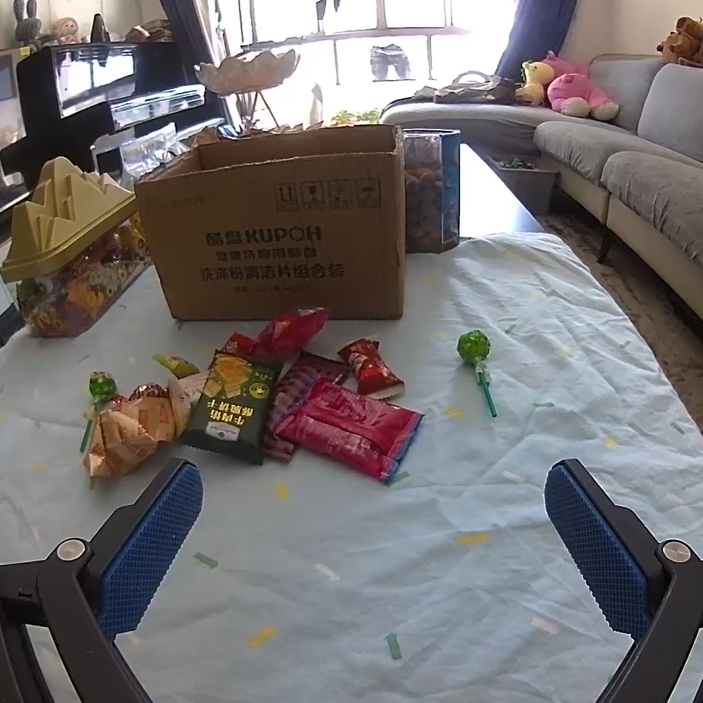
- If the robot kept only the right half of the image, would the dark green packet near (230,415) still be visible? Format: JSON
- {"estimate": "no"}
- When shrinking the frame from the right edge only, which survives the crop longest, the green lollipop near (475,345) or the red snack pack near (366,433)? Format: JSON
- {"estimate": "the red snack pack"}
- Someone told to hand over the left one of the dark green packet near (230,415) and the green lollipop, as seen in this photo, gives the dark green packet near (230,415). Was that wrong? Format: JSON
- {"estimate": "no"}
